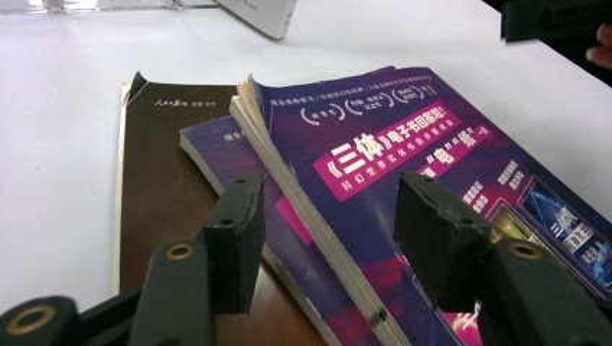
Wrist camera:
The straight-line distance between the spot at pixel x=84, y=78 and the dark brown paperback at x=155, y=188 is 0.093 meters.
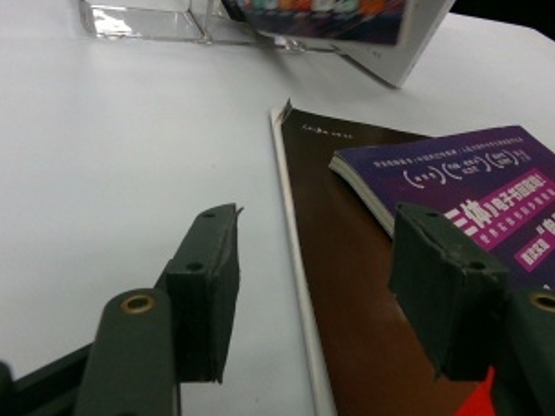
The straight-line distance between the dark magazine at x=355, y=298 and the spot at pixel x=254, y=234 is 0.050 meters.
